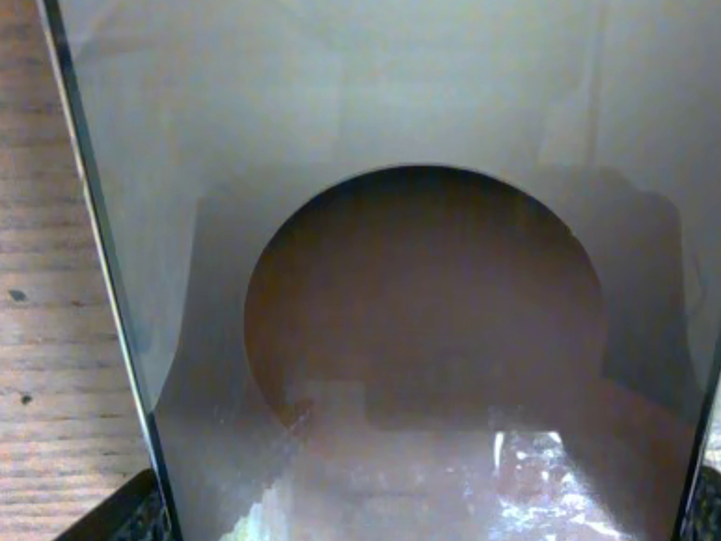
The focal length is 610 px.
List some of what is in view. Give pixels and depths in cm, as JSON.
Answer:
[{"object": "phone", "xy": [429, 237], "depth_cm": 7.8}]

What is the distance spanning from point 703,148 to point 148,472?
0.090m

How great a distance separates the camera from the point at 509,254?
0.077 metres

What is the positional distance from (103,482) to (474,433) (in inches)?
2.38

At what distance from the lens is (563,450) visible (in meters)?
0.087

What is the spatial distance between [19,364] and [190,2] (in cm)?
5.8

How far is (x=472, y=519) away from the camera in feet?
0.301

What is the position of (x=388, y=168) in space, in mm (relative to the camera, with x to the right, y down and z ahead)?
(4, -12, 75)

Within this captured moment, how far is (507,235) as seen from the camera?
0.076 meters

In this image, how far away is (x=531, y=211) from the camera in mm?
75

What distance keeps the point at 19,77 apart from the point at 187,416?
0.159 ft

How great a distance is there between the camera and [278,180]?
0.252 feet

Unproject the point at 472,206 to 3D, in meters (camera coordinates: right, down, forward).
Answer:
(0.014, -0.008, 0.075)

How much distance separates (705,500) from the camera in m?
0.080

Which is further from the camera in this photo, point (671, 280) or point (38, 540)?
point (38, 540)

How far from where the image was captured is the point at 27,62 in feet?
0.252

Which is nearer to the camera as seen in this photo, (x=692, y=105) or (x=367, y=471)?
(x=692, y=105)

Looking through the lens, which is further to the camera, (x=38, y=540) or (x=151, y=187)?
(x=38, y=540)
